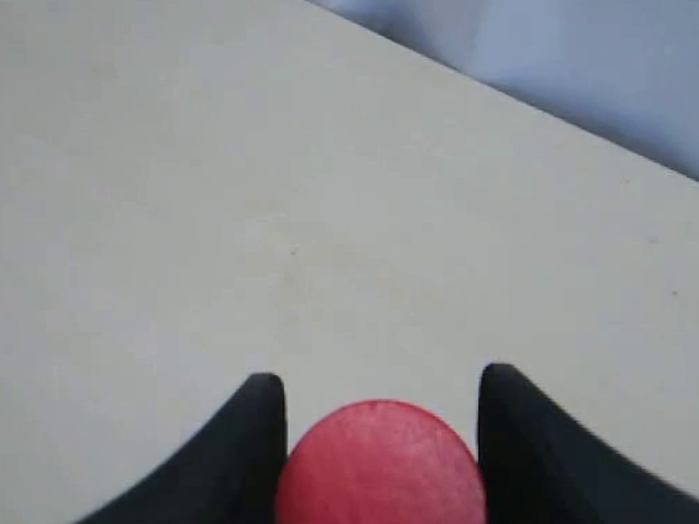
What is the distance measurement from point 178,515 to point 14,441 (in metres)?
0.221

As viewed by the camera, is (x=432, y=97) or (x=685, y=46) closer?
(x=685, y=46)

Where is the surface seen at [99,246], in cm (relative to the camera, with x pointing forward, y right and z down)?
(31.2, -11.4, -0.7)

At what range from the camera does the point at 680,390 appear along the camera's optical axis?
0.270 metres

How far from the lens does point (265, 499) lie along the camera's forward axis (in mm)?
99

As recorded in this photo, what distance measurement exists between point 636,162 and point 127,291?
25.0 cm

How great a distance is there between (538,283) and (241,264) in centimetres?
13.2

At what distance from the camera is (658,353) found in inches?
10.98

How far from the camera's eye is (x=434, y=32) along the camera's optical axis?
0.378 meters

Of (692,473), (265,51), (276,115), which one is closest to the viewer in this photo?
(692,473)

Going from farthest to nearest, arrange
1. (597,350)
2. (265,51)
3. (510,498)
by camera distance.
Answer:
1. (265,51)
2. (597,350)
3. (510,498)

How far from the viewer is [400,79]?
0.374 meters

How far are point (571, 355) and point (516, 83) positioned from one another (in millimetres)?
159

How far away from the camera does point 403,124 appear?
355mm

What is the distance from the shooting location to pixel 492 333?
0.285 meters

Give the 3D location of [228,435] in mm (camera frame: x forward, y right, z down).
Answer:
(93, -17, 24)

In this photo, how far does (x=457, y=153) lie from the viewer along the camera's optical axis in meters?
0.343

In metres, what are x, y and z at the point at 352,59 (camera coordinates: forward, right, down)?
(0.384, 0.002, -0.114)

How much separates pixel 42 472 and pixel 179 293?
87 millimetres

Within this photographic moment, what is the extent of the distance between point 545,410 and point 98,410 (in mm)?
215

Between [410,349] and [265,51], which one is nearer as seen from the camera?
[410,349]

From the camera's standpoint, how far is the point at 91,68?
0.380m

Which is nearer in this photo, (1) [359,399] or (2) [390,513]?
(2) [390,513]
